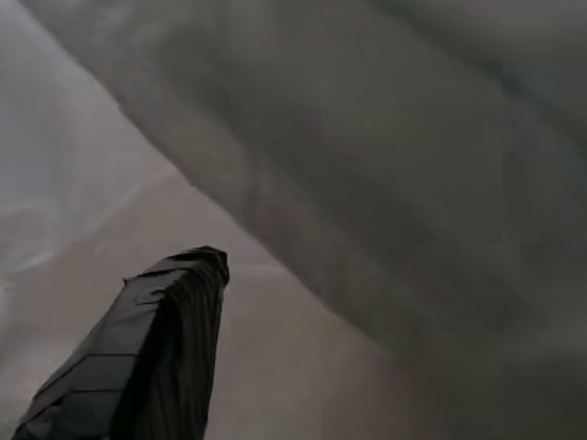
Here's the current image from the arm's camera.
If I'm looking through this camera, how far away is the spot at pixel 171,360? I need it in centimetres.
Approximately 7.1 centimetres.
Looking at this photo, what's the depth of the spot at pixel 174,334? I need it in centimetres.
7.3 centimetres or so.
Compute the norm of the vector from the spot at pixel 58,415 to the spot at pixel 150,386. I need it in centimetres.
roughly 1.0 centimetres
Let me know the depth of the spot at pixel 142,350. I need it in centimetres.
It's roughly 6.8 centimetres from the lens.
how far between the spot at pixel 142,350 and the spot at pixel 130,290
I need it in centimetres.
About 1.4 centimetres.
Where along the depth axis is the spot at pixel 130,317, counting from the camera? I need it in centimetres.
It's about 7.4 centimetres away.
